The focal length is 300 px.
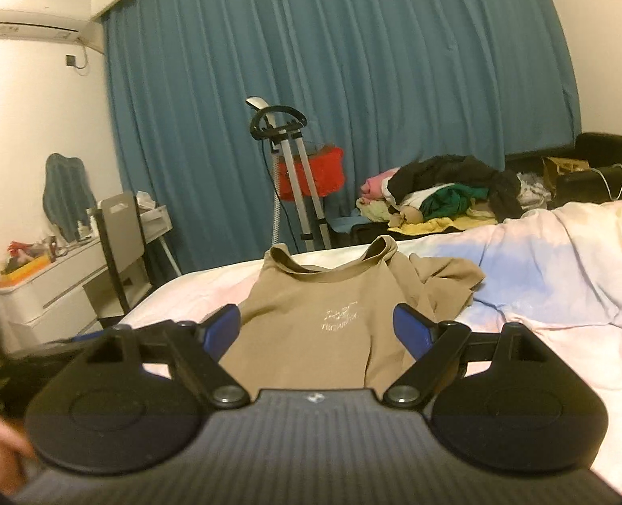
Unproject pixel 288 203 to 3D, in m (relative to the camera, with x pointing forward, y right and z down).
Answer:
(1.439, -0.109, -0.240)

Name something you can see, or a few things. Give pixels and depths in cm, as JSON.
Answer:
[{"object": "garment steamer stand", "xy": [295, 185], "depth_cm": 114.4}, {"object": "blue curtain", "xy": [352, 89], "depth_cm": 143.0}]

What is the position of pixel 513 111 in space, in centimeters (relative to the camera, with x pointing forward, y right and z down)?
(128.3, 117.2, -80.3)

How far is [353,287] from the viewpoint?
19.18 inches

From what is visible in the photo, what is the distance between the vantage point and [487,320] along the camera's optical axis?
14.07 inches

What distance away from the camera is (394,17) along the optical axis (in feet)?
3.962

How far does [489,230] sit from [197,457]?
0.659 m

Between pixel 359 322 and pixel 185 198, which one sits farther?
pixel 185 198

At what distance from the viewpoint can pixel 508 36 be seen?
1089 millimetres

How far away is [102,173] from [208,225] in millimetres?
893

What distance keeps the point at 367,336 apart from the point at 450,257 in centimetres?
20.2

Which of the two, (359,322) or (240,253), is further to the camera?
(240,253)

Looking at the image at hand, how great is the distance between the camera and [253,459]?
0.042 m

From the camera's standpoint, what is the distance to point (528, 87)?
3.922 feet

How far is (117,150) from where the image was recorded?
174.8cm

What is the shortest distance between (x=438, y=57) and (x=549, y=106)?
770 millimetres

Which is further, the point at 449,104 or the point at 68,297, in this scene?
the point at 449,104

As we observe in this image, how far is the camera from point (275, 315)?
0.481 meters
